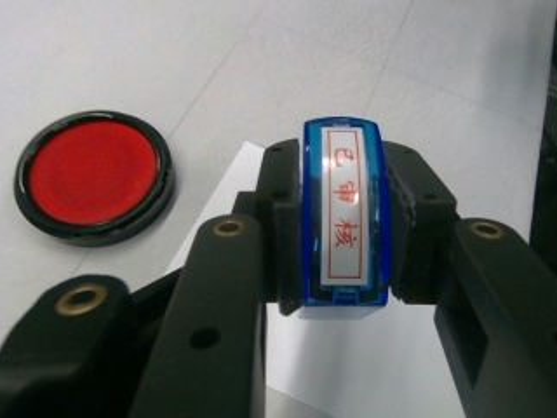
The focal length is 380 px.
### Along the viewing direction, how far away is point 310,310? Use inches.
3.6 in

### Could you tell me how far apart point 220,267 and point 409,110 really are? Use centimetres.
19.3 cm

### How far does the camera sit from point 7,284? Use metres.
0.173 m

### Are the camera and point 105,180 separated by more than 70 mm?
yes

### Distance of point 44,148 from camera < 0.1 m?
no

